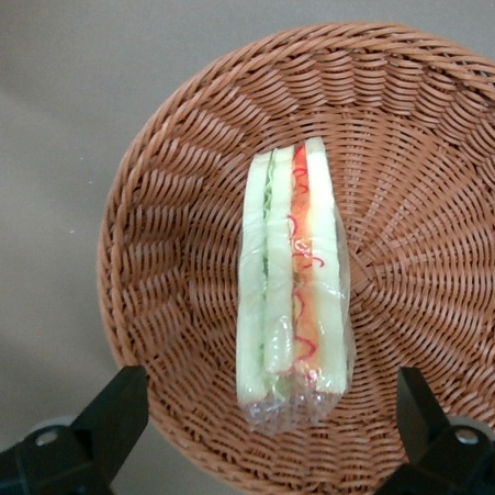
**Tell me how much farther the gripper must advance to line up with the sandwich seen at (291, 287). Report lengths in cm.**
About 3.0 cm.

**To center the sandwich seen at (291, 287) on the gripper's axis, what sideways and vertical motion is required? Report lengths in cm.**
0.5 cm to the right, 2.6 cm up.

